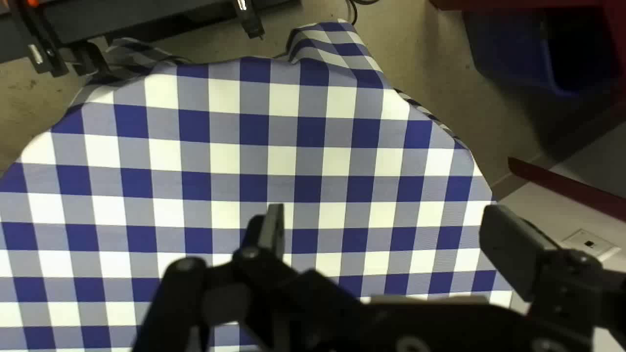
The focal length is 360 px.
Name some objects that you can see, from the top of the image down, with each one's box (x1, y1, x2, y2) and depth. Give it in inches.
dark blue bin: [463, 8, 619, 97]; 41.1 in
blue checkered tablecloth: [0, 21, 511, 352]; 19.7 in
white wall outlet: [561, 229, 621, 261]; 39.9 in

